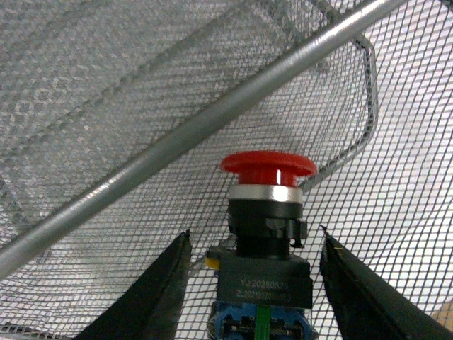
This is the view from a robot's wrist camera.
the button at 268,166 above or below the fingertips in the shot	above
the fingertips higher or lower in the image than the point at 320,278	higher
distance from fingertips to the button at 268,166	0.03 metres
